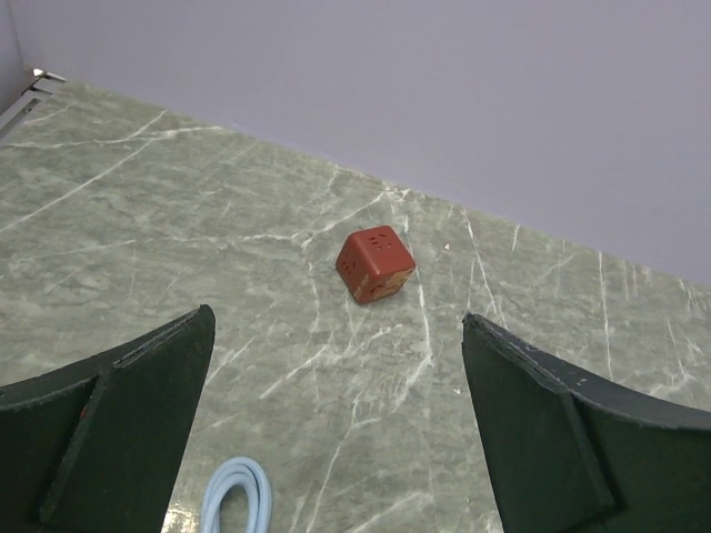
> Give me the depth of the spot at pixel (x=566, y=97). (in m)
0.500 m
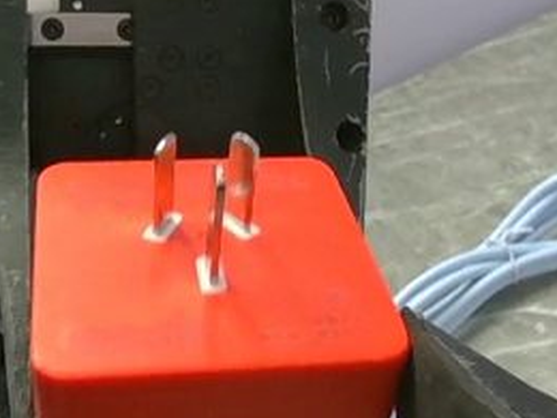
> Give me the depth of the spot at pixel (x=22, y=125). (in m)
0.188 m
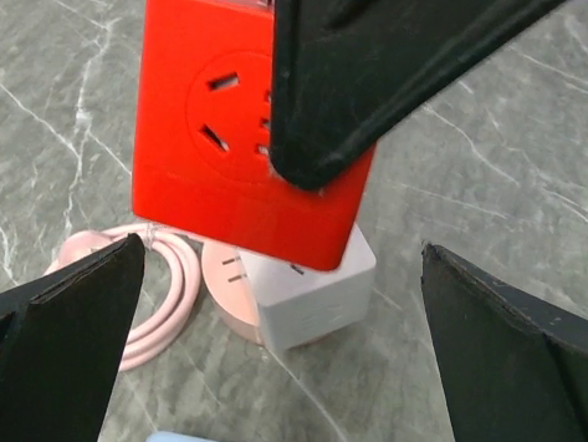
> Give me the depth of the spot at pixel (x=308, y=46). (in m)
0.092 m
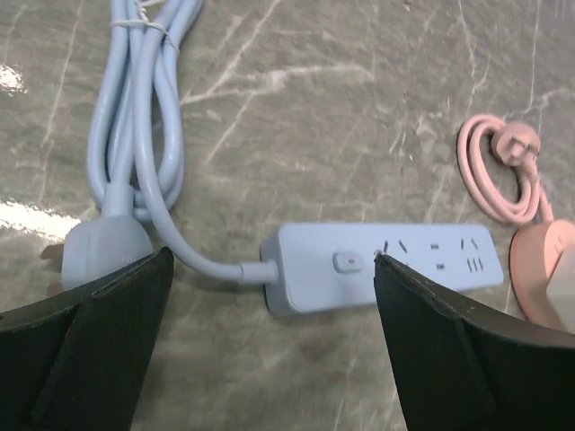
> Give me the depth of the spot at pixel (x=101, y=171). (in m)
0.144 m
